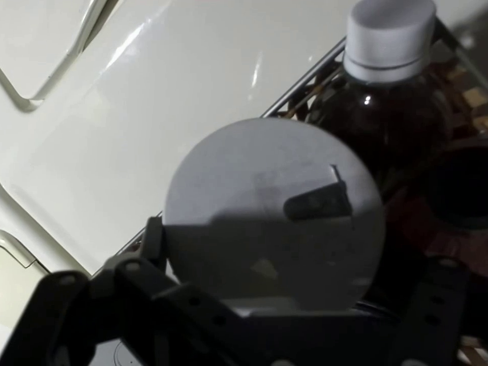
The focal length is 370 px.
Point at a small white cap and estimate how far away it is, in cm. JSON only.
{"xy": [390, 27], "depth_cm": 13.0}
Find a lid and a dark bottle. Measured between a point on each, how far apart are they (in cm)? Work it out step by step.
Lid: pixel (275, 217), depth ≈ 14.1 cm
Dark bottle: pixel (378, 108), depth ≈ 15.5 cm
Offset in the image plane ≈ 6.4 cm
Depth offset = 15.5 - 14.1 = 1.4 cm
Total distance = sqrt(offset in the image plane^2 + depth offset^2) = sqrt(6.4^2 + 1.4^2) = 6.6 cm
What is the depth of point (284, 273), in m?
0.14
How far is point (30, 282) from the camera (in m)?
0.44
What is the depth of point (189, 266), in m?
0.15
